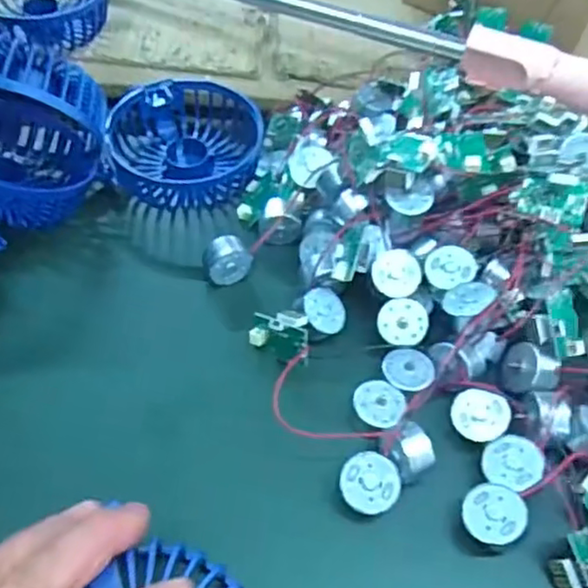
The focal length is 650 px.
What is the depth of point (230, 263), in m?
0.34
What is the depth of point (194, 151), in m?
0.38
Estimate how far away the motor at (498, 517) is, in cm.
26.4
